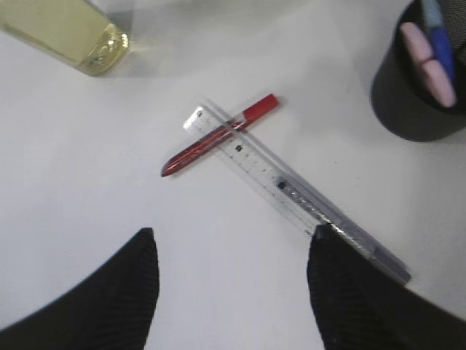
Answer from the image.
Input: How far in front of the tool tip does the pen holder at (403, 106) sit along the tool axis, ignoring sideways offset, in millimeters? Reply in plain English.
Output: 128 mm ahead.
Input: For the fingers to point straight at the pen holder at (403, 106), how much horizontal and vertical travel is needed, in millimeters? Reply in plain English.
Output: Adjust 117 mm right and 8 mm up.
